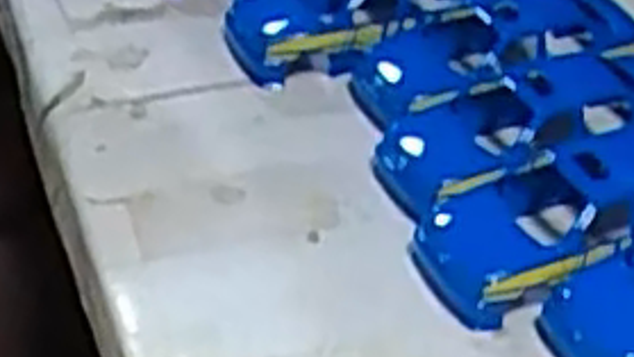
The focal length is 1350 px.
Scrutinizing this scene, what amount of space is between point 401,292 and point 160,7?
0.21 meters

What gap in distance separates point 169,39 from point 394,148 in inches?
4.90

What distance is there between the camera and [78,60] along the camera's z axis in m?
0.60

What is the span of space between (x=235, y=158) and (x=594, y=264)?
157 millimetres

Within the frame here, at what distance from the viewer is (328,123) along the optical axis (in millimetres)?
569

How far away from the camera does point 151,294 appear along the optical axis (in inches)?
19.44

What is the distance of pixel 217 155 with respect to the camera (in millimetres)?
551

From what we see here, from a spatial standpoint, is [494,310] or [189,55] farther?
[189,55]

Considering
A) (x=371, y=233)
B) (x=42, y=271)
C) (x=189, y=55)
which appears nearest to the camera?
(x=371, y=233)

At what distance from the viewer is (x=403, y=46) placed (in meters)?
0.59

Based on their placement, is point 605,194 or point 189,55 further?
point 189,55

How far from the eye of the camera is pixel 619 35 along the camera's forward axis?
0.59m

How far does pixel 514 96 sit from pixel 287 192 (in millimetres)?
101

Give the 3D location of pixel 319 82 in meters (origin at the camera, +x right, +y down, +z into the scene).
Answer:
(0.001, -0.042, 0.590)

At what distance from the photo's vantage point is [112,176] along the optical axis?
53.6 cm

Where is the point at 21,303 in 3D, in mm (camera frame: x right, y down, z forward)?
(-161, 68, 747)

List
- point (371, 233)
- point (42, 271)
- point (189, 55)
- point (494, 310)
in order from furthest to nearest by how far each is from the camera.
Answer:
point (42, 271) → point (189, 55) → point (371, 233) → point (494, 310)

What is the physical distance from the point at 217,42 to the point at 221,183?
0.358ft

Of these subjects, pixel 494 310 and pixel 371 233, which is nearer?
pixel 494 310

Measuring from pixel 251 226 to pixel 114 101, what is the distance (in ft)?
0.33

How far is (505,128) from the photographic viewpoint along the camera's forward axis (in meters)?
0.56

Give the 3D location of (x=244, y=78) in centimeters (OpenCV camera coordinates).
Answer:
(-3.2, -4.4, 59.2)

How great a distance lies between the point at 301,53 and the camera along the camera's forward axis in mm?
584
